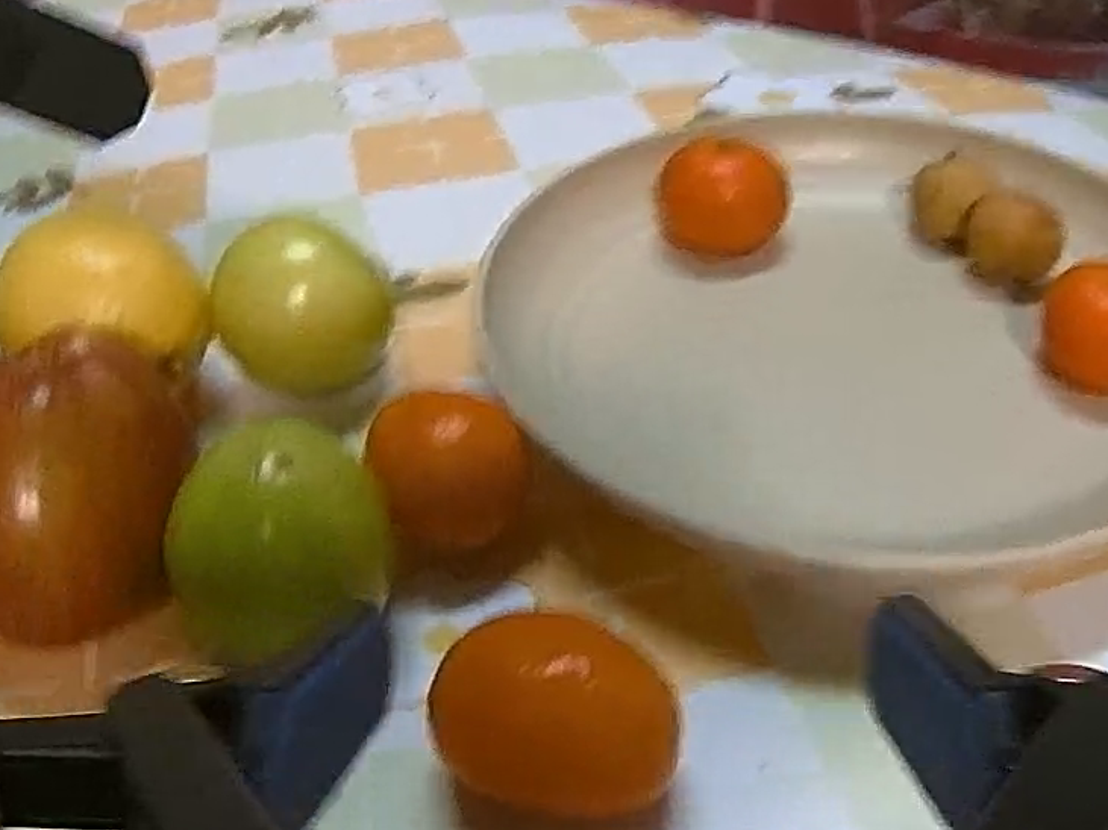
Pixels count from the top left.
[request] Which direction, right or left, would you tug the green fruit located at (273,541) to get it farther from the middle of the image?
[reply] left
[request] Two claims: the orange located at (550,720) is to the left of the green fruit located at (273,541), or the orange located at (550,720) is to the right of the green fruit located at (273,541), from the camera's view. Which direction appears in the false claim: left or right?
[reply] left
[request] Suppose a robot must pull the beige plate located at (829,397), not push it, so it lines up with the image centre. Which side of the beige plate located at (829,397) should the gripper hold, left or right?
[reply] left
